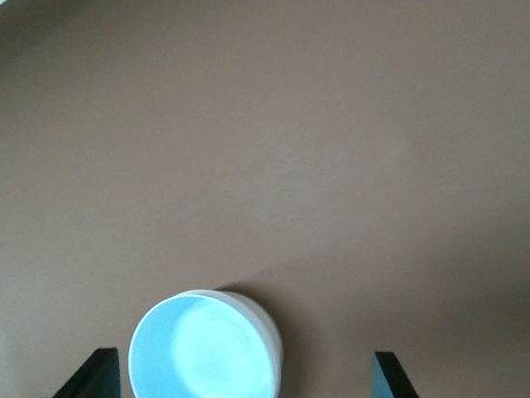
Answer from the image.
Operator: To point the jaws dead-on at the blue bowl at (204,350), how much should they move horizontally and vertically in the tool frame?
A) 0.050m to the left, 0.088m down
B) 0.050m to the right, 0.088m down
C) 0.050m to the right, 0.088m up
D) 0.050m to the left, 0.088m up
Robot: A
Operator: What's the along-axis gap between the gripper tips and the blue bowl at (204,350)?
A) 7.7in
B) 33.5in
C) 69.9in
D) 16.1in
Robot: A
